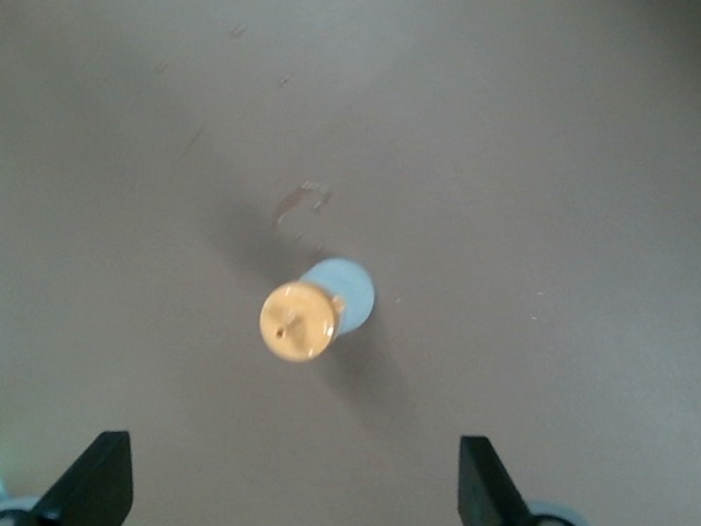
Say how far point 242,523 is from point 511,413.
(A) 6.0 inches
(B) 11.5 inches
B
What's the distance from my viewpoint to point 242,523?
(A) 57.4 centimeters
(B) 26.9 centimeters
A
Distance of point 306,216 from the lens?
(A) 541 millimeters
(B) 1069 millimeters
A
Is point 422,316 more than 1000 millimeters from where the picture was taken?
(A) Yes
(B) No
B
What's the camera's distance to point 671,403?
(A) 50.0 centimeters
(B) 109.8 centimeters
A
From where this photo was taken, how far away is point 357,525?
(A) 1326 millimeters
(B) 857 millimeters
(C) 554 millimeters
C
